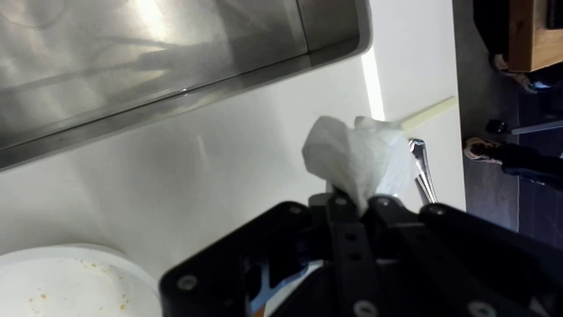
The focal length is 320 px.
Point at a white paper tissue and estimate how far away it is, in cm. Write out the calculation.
Position in the image: (360, 157)
Edges: (317, 120), (403, 189)
Size in the image = sqrt((403 - 317)^2 + (189 - 120)^2) = 110 px
Real size: about 5.2 cm
Distance from the camera = focal length * real size / size in the image = 320 * 5.2 / 110 = 15.1 cm
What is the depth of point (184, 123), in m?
0.255
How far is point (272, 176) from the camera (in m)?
0.289
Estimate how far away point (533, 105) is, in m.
1.401
